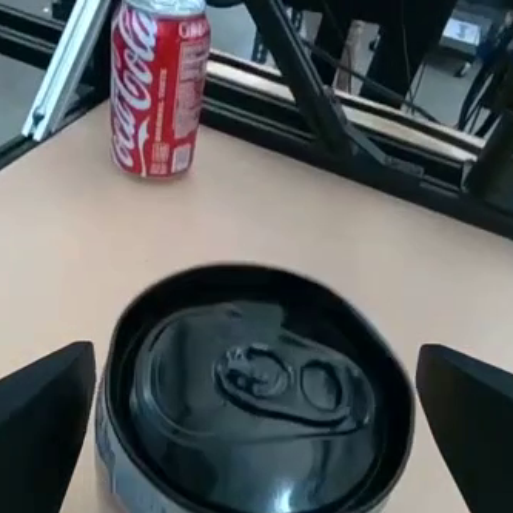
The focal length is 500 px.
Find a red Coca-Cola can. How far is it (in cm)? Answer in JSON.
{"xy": [160, 30], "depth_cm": 30.8}
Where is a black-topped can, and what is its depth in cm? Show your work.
Position in the image: (256, 407)
Opposite edges: (97, 409), (412, 409)
Span in the image = 412 - 97 = 315 px
Real span ≈ 5.8 cm
Depth = focal length · real span / span in the image = 500 · 5.8 / 315 = 9.2 cm
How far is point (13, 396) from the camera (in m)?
0.076
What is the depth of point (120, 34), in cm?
32.0
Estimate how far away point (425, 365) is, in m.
0.104
